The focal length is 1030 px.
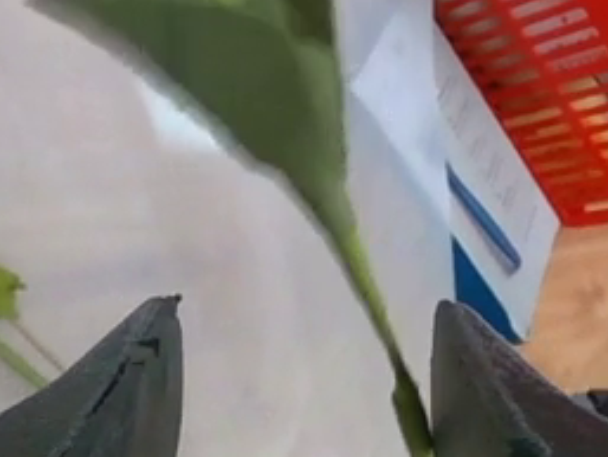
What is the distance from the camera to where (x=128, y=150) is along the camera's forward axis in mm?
437

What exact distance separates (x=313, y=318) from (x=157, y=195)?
4.25 inches

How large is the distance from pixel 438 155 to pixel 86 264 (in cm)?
23.8

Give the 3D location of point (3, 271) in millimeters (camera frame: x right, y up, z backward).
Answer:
(-108, -15, -370)

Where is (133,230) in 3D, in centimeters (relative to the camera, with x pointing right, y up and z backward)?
(-7.1, -0.1, -42.8)

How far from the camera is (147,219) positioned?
0.436 m

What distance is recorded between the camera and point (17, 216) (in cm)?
38.6

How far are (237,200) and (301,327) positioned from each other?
0.070m

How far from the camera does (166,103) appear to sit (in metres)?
0.458

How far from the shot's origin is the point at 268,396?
1.529 feet

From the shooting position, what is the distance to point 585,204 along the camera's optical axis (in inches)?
28.26

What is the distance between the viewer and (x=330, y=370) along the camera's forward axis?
503 mm

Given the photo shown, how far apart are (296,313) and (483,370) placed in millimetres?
384

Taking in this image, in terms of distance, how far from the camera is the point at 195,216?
0.459 meters

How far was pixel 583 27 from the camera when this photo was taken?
602 millimetres

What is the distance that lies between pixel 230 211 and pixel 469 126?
200mm

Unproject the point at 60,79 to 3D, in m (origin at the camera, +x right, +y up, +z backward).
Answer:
(-0.100, 0.061, -0.417)

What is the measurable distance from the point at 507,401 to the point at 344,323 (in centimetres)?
41.9
